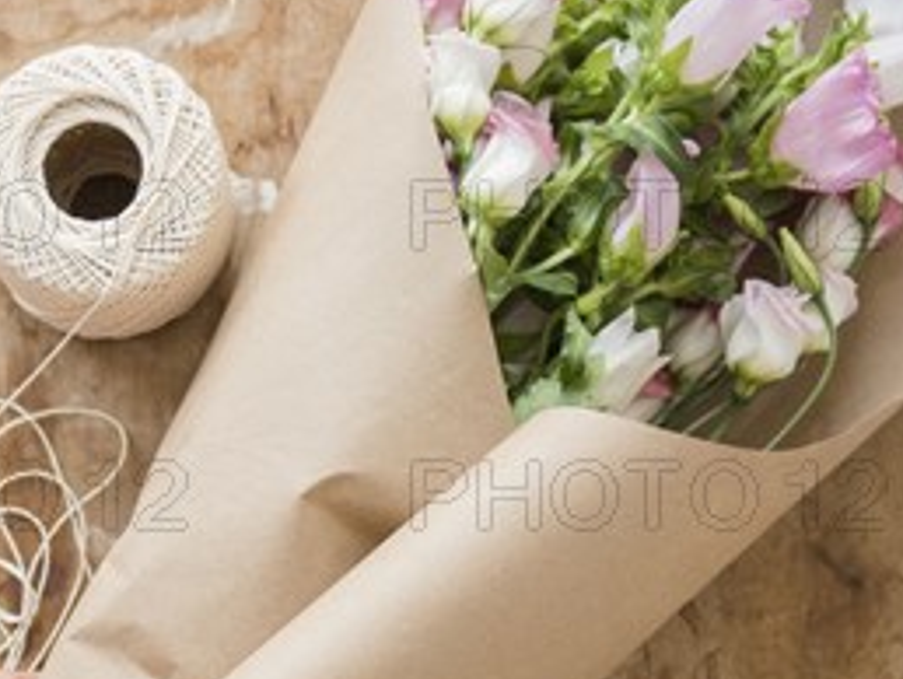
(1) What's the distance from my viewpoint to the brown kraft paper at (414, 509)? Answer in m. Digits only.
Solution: 1.101
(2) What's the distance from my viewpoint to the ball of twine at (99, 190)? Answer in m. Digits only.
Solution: 1.159
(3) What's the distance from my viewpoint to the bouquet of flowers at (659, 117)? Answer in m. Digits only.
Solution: 1.061
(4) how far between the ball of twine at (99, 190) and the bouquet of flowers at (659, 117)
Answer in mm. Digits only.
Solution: 234
